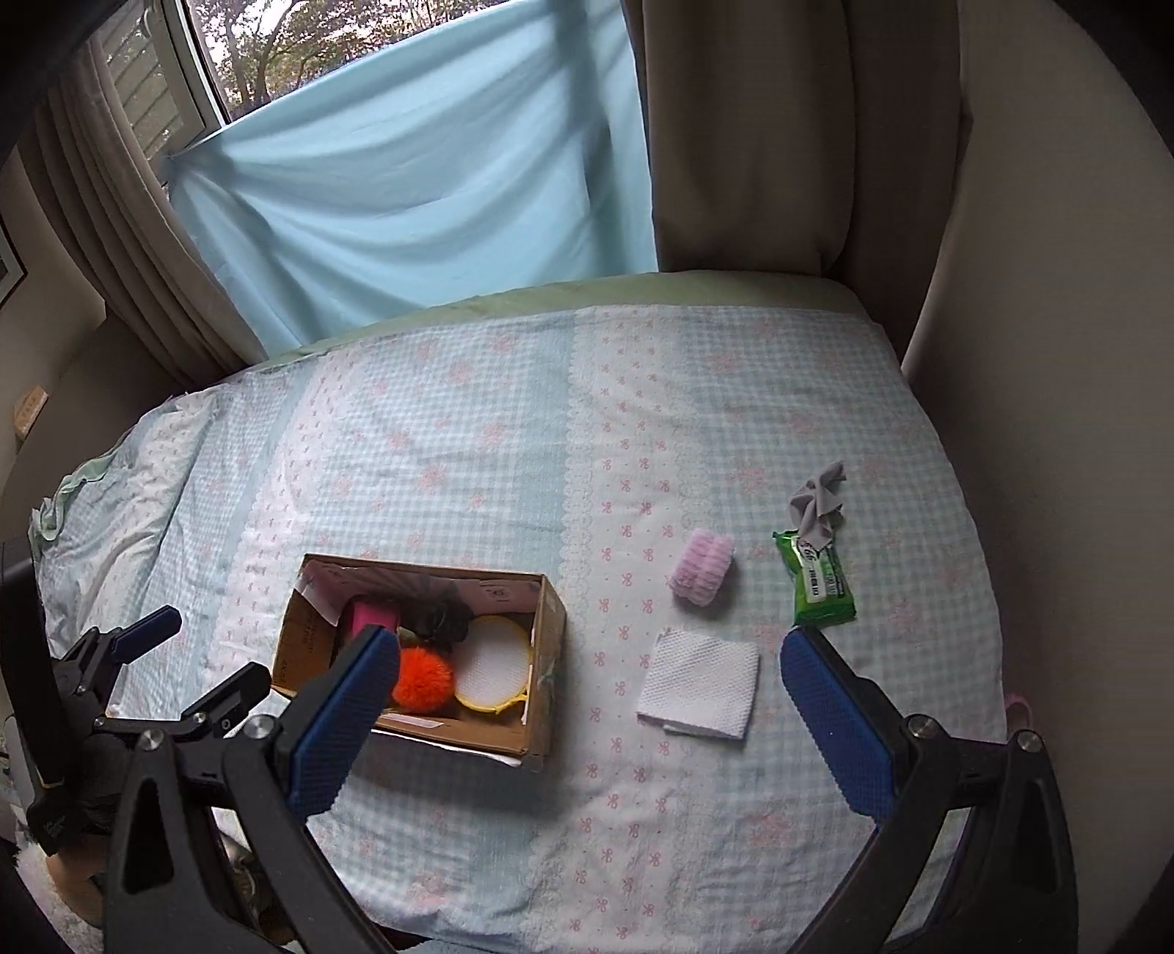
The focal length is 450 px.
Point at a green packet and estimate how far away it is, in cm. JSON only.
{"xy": [817, 580], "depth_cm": 42.6}
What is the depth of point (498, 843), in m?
0.367
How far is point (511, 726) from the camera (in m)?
0.432
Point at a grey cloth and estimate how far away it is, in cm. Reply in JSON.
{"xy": [819, 503], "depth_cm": 45.6}
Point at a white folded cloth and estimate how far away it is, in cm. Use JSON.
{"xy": [701, 682], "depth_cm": 42.6}
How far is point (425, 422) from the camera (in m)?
0.689
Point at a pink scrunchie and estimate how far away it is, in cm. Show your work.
Pixel: (703, 569)
Opposite edges: (684, 601), (720, 534)
Span in the image = √((720 − 684)² + (601 − 534)²) = 76 px
True span ≈ 8.0 cm
Distance from the camera = focal length × true span / span in the image = 450 × 8.0 / 76 = 47.4 cm
